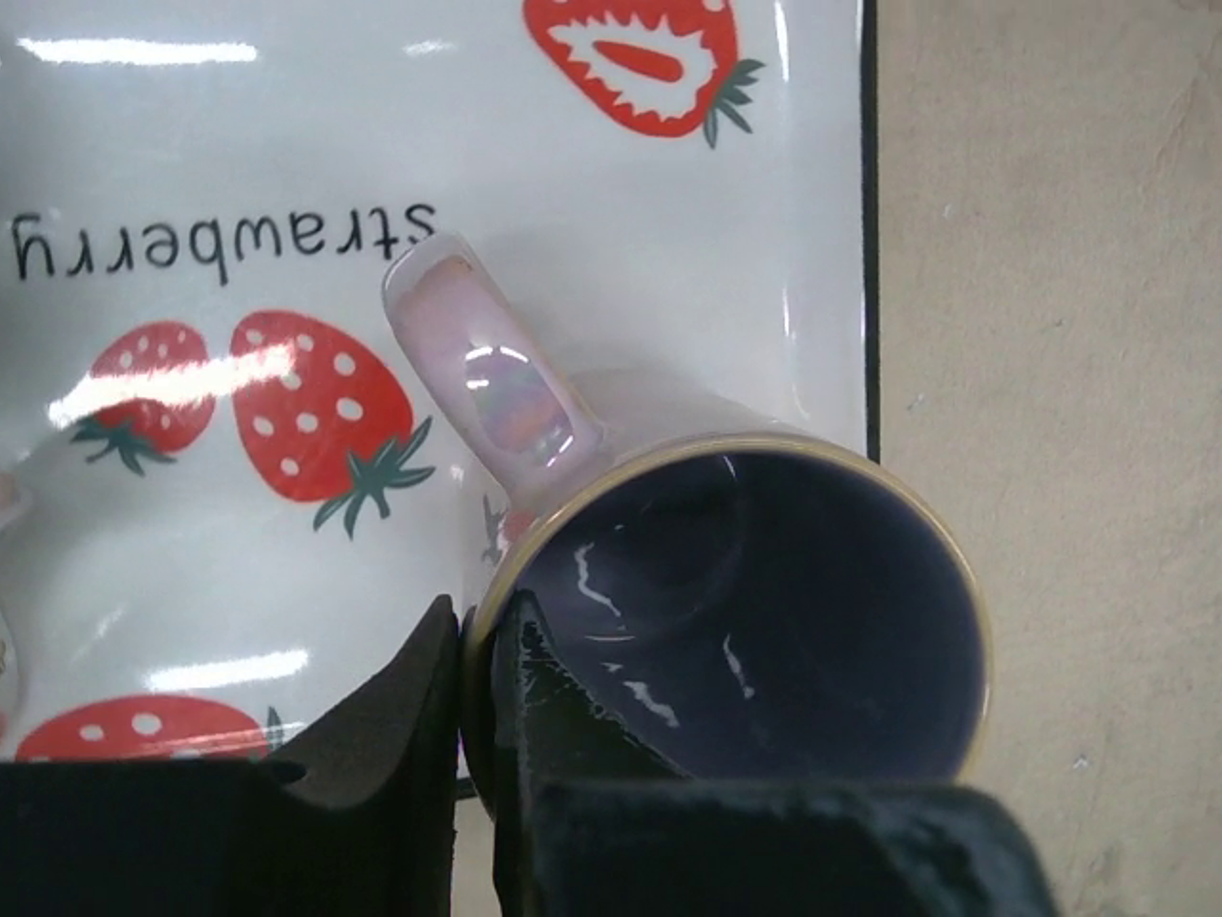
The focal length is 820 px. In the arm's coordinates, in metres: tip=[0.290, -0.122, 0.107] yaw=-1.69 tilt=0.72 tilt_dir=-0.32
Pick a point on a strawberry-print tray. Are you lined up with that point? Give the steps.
Strawberry-print tray: pixel (174, 163)
Where the gripper would land if it went straight down: (450, 512)
Offset right in the image ≈ -0.071 m
Offset up in the image ≈ 0.093 m
Image right, in the arm's axes = (cos(yaw), sin(yaw)) = (cos(-1.69), sin(-1.69)) = (-0.119, -0.993)
Image up, in the arm's axes = (-sin(yaw), cos(yaw)) = (0.993, -0.119)
Move = offset right · image right + offset up · image up = -0.071 · (-0.119, -0.993) + 0.093 · (0.993, -0.119) = (0.101, 0.059) m
Target = tip + move = (0.290, -0.122) + (0.101, 0.059) = (0.391, -0.063) m
Length of the move = √(0.101² + 0.059²) = 0.117 m
Lined up (within 0.02 m)? 0.117 ≥ 0.02, so no
